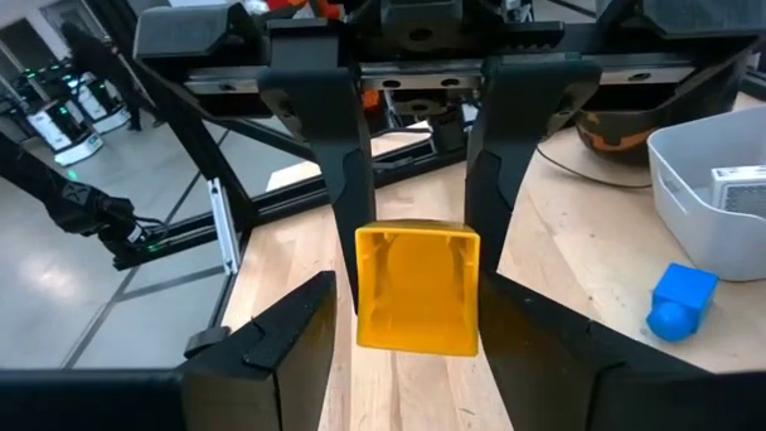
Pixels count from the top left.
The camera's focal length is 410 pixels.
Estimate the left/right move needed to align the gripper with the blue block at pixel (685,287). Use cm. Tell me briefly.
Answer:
23.8 cm right, approximately.
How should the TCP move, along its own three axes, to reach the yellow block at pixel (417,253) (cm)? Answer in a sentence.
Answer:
Shift 0.4 cm right, 0.8 cm up and 0.3 cm forward.
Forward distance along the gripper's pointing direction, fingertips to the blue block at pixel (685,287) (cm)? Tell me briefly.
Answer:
Estimated 17.7 cm.
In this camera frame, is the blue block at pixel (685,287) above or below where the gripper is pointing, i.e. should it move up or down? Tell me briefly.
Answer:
Down from the camera's view.
